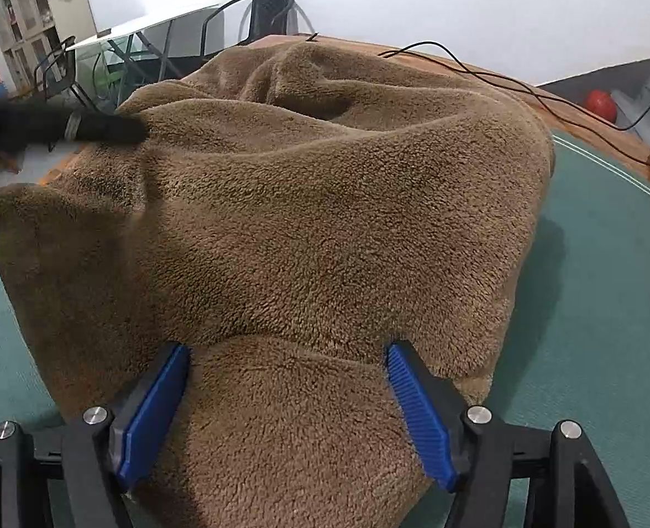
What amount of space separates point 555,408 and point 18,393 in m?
0.344

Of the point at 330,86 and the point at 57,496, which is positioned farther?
the point at 330,86

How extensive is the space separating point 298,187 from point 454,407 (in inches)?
3.98

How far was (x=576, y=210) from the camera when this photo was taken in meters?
0.267

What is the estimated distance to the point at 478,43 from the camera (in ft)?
4.596

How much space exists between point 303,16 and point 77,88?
1.979 m

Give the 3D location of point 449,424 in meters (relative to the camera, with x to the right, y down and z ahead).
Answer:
(0.032, 0.040, 0.075)

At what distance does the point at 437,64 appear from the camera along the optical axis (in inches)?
19.78

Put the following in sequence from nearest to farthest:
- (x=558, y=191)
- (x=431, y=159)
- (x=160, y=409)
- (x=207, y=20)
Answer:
(x=160, y=409), (x=431, y=159), (x=558, y=191), (x=207, y=20)

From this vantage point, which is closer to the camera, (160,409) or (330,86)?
(160,409)

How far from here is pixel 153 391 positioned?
82mm

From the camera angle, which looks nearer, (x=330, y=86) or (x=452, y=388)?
(x=452, y=388)

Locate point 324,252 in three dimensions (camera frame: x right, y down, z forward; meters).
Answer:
(0.000, -0.004, 0.129)

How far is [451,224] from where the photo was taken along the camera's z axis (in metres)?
0.133

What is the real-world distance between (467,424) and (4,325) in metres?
0.305

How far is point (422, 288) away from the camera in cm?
12.8

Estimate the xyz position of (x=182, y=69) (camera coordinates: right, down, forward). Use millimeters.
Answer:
(-958, -1360, 1947)

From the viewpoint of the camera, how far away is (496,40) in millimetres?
1341

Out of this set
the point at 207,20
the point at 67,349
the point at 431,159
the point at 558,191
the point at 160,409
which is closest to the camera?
the point at 160,409

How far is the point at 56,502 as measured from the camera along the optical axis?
4.20 inches

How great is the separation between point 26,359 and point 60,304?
124mm

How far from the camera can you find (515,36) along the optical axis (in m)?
1.281

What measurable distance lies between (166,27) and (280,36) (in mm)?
1638
